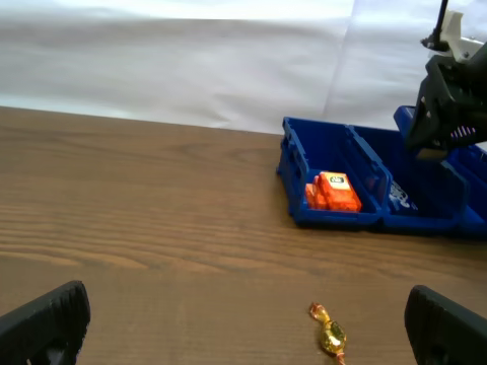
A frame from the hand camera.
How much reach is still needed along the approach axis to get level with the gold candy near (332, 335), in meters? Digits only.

0.119

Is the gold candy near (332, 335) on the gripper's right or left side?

right

